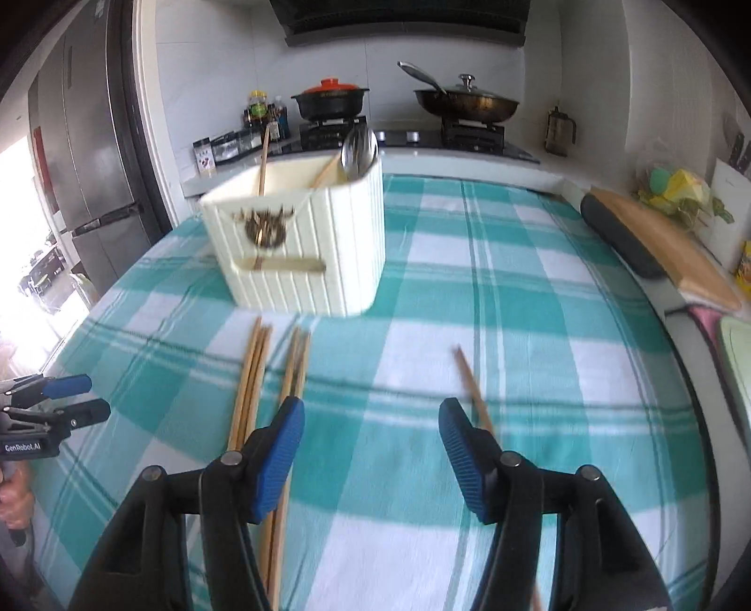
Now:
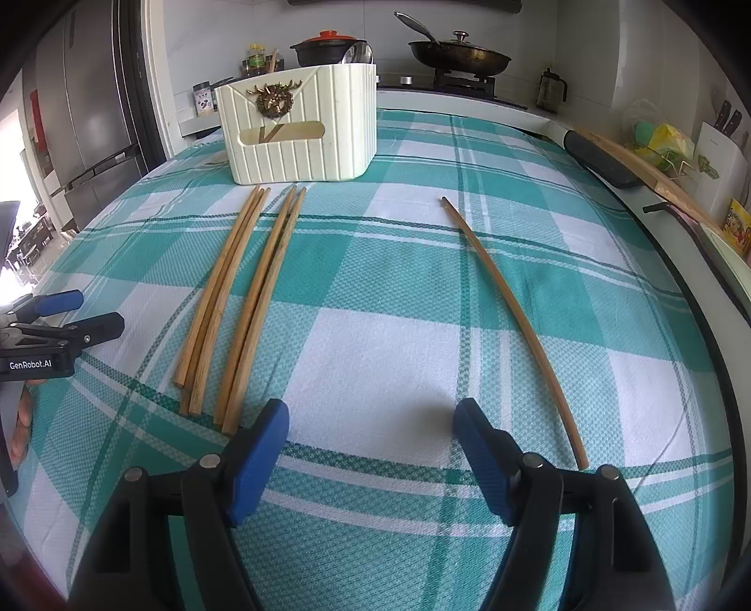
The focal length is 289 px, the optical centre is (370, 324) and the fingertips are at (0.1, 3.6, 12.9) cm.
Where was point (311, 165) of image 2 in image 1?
[314, 300]
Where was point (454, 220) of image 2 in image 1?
[468, 383]
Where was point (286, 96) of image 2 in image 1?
[278, 226]
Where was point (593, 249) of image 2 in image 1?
[607, 389]
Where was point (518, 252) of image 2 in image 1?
[530, 422]
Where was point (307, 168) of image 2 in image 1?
[310, 302]
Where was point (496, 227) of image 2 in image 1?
[511, 387]
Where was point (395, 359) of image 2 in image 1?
[401, 563]
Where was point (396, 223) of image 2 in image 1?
[407, 395]
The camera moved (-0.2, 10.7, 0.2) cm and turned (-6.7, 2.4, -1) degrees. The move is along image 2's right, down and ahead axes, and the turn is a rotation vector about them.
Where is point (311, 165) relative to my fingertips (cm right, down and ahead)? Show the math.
Same point in image 1: (314, 300)
Lens distortion: too large to triangulate
Depth by eye ~ 25.6 cm
Right of the camera ~ -5.9 cm
Down from the camera ~ -16.1 cm
From the fingertips = (right, down, depth) - fingertips = (-5.9, -16.1, 25.6) - (0.1, 3.6, 12.9) = (-6.0, -19.7, 12.7) cm
Would closing now pinch that exact spot? no
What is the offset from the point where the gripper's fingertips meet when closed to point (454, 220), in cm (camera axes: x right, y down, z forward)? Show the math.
Same point in image 1: (468, 383)
Lens distortion: too large to triangulate
Depth by eye ~ 21.9 cm
Right of the camera ~ 6.9 cm
Down from the camera ~ -8.6 cm
From the fingertips = (right, down, depth) - fingertips = (6.9, -8.6, 21.9) - (0.1, 3.6, 12.9) = (6.8, -12.2, 9.0) cm
Would closing now pinch that exact spot? no
